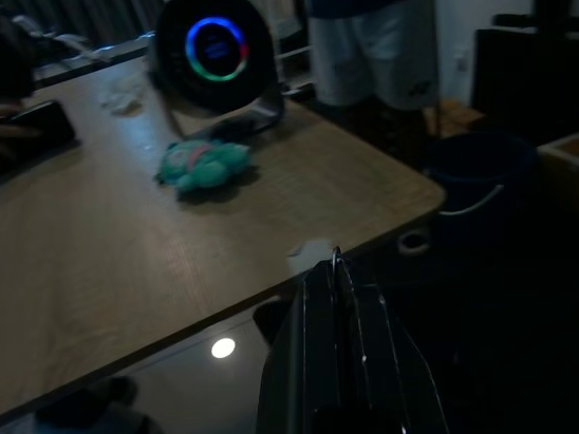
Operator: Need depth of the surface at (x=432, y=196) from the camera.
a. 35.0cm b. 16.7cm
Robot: a. 35.0cm
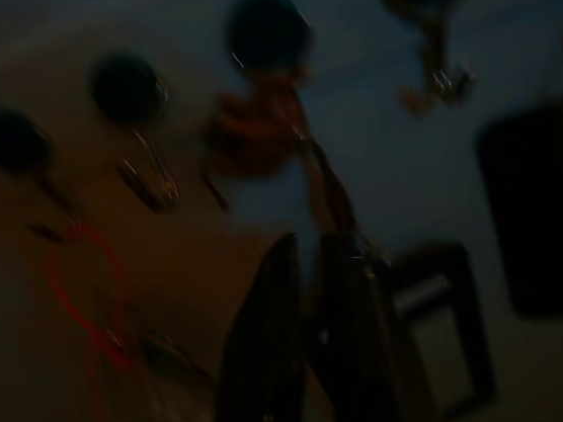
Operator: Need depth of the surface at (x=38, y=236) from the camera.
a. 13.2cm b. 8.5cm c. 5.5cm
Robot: a. 13.2cm
